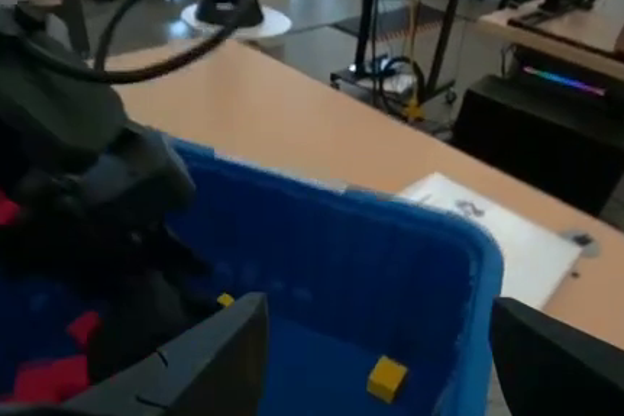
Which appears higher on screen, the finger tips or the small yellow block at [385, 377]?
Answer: the finger tips
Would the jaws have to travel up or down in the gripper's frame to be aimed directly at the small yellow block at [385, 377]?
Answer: down
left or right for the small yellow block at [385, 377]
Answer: right
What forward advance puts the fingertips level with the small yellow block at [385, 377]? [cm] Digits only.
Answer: 30.0
